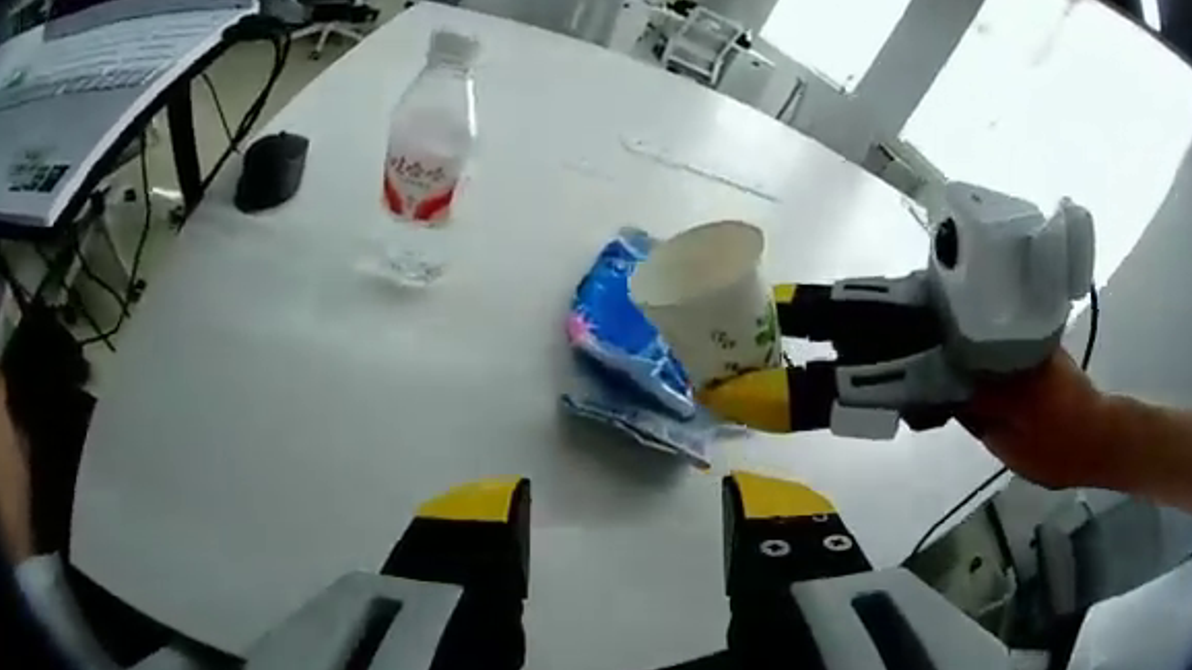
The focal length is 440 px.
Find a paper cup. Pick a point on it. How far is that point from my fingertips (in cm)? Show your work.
Where the fingertips would meet: pixel (619, 456), depth: about 12.4 cm
Paper cup: pixel (700, 287), depth: about 18.2 cm
Forward = object depth - fingertip depth = 18.2 - 12.4 = 5.8 cm
Right of the fingertips: about 3.3 cm
Down from the fingertips: about -5.1 cm
Distance = sqrt(forward^2 + right^2 + down^2) = sqrt(5.8^2 + 3.3^2 + (-5.1)^2) = 8.4 cm
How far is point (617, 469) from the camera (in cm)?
25.2
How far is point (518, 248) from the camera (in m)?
0.353
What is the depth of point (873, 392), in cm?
16.5
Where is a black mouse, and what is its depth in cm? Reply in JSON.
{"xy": [277, 157], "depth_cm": 25.2}
